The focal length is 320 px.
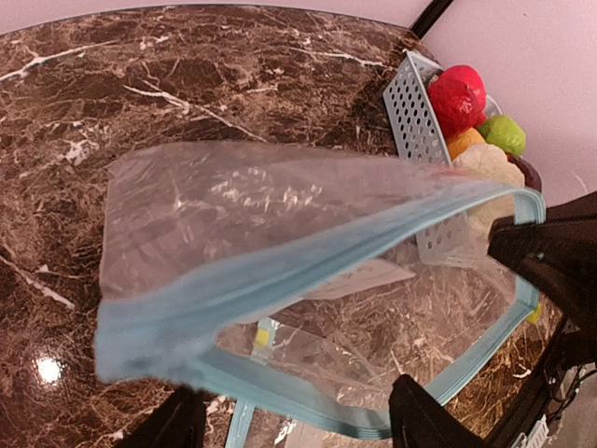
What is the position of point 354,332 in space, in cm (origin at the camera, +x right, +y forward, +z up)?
(5.9, 27.7, -9.8)

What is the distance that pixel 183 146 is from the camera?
11.28 inches

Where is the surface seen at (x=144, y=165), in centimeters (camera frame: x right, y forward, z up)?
(-13.1, 26.3, 5.3)

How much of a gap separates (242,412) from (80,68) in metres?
0.383

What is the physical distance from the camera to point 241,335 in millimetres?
241

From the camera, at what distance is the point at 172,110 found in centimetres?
30.0

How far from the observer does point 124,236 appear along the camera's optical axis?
23.1 centimetres

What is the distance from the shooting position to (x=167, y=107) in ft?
0.984

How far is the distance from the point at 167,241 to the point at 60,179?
0.121 m

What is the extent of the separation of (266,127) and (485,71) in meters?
0.594

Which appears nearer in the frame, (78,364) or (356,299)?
(78,364)

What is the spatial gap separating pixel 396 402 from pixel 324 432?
180mm

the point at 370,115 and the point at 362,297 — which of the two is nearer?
the point at 362,297

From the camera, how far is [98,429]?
0.560ft

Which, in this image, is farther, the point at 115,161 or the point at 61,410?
the point at 115,161

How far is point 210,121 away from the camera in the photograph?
312 millimetres

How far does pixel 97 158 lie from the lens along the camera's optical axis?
251 millimetres

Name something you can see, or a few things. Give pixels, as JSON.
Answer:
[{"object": "clear zip-top bag", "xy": [280, 215]}]
